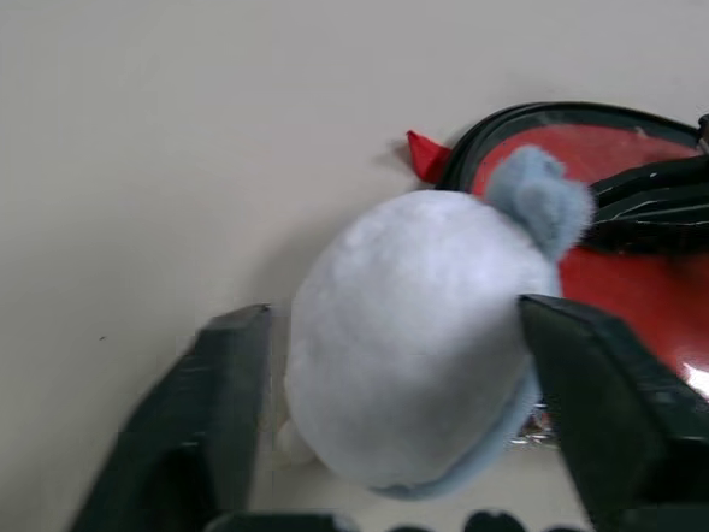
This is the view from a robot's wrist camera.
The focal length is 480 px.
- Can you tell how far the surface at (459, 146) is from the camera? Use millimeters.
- 199mm
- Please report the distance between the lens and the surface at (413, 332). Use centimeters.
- 9.8cm
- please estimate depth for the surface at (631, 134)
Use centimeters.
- 22.4cm
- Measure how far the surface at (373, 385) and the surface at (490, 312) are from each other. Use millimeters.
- 29mm
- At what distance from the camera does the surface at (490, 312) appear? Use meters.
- 0.100m
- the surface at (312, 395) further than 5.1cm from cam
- Yes
